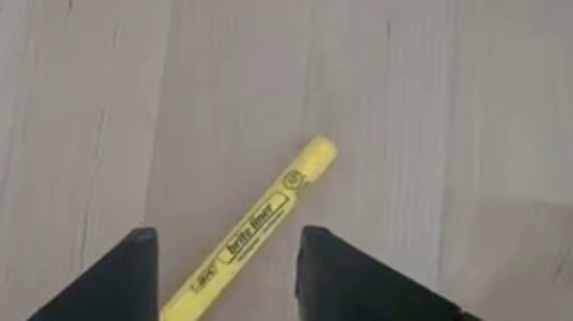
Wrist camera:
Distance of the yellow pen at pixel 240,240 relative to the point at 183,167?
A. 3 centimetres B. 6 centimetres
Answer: A
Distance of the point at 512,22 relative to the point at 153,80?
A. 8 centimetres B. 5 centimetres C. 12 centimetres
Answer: C
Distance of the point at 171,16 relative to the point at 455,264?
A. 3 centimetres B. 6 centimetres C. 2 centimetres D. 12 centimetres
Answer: D
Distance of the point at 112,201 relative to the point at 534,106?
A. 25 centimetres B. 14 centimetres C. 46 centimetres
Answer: B
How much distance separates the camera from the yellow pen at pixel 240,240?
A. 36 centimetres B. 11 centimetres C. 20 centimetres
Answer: C
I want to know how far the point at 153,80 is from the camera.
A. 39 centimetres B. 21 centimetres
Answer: B
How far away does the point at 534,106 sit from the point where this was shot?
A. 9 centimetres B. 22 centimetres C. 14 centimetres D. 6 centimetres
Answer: B
